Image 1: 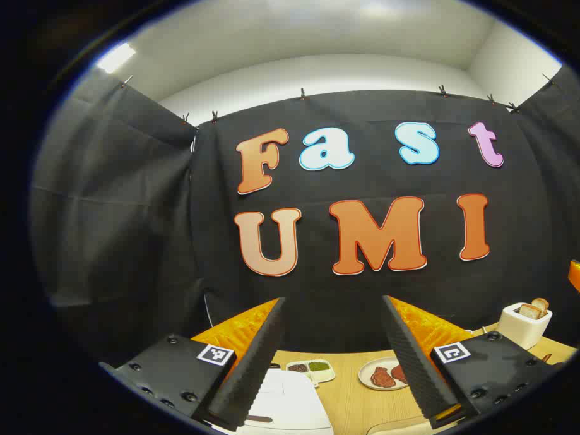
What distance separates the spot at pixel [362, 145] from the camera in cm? 73.6
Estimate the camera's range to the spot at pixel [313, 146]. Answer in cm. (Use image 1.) 82.0
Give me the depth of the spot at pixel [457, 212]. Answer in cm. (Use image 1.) 56.0
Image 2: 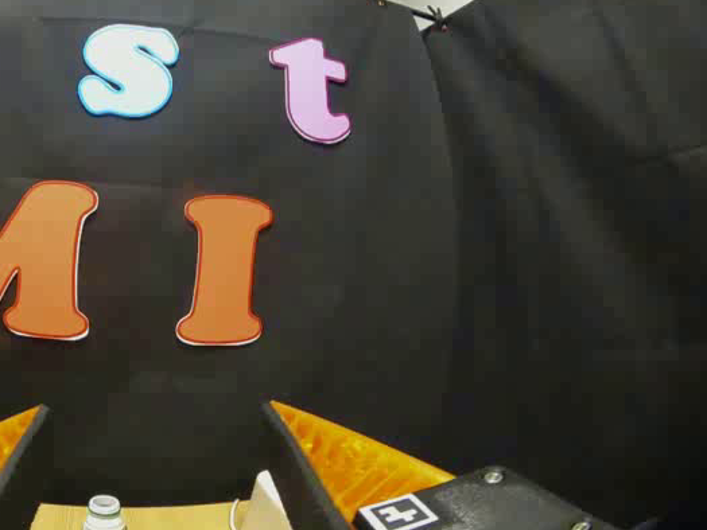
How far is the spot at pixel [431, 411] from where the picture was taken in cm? 106.6
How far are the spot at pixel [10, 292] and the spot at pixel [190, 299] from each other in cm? 33.5
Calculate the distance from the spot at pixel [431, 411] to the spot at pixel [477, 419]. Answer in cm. 14.6
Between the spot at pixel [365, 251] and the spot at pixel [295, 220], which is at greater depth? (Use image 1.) spot at pixel [295, 220]
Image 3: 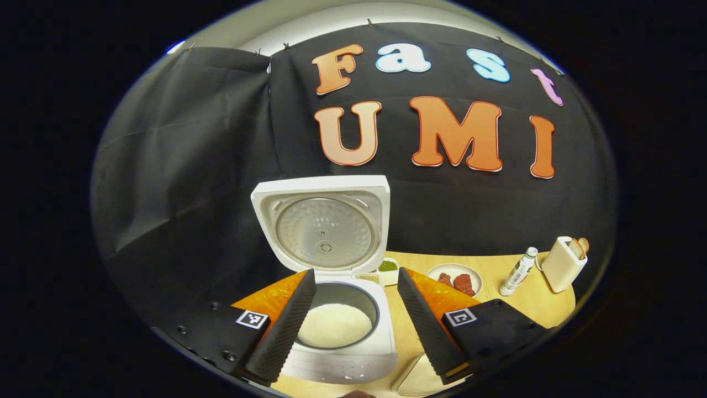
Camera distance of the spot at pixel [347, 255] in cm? 34.4
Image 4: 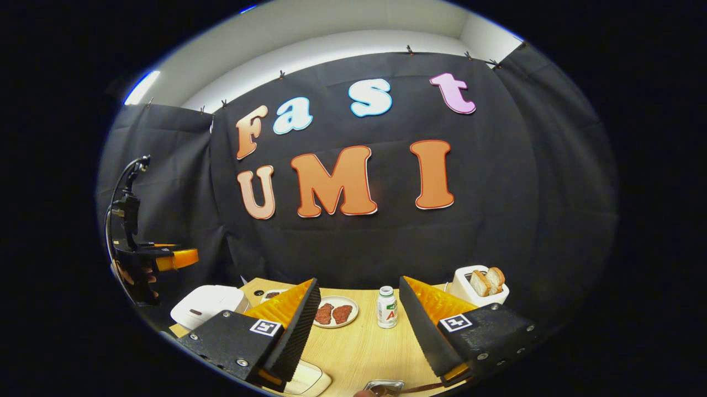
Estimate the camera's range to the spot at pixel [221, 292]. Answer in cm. 42.9
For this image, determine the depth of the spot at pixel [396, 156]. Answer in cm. 70.3
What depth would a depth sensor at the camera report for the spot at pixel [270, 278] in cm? 94.6
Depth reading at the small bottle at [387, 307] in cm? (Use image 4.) 41.5
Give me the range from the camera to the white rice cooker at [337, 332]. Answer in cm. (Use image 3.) 29.2
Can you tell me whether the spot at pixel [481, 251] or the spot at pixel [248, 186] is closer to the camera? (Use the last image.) spot at pixel [481, 251]
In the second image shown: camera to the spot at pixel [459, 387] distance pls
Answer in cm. 102.6
